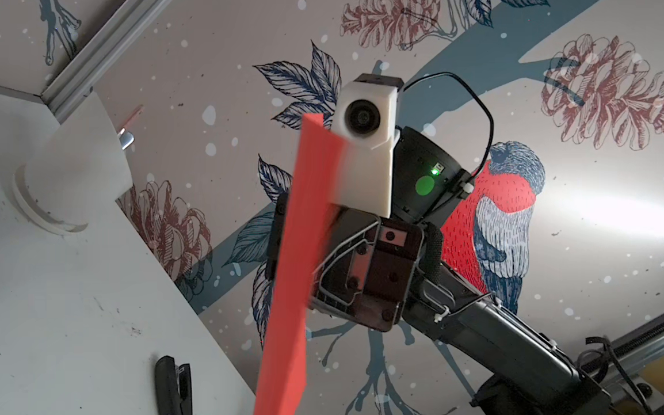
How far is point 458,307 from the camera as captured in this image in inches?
14.61

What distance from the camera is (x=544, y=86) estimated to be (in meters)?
0.769

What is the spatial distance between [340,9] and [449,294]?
56.9 centimetres

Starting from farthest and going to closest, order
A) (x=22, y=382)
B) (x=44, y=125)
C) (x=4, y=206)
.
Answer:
(x=44, y=125) > (x=4, y=206) > (x=22, y=382)

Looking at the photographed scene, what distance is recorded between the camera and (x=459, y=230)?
31.00 inches

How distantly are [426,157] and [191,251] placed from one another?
0.599 meters

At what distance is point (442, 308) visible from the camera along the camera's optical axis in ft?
1.176

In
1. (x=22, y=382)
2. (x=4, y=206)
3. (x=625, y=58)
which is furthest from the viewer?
(x=625, y=58)

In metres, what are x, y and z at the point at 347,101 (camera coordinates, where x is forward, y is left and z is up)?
(0.250, -0.006, 0.060)

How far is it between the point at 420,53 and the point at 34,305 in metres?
0.714

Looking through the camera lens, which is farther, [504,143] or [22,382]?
[504,143]

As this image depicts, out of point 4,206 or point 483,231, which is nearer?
point 4,206

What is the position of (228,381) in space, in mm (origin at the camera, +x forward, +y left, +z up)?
(667, 191, -301)

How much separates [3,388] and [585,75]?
0.932 meters

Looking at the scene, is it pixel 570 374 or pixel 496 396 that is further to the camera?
pixel 496 396

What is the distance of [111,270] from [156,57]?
16.58 inches

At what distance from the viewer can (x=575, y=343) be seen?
806mm

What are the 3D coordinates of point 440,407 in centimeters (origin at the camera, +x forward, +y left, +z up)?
(82.5, -21.9, -39.2)

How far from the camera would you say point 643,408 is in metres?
0.633

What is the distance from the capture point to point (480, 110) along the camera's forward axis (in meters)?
0.771

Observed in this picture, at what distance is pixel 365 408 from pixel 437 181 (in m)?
0.646

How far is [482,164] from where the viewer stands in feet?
2.566

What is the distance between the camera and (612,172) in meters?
0.783
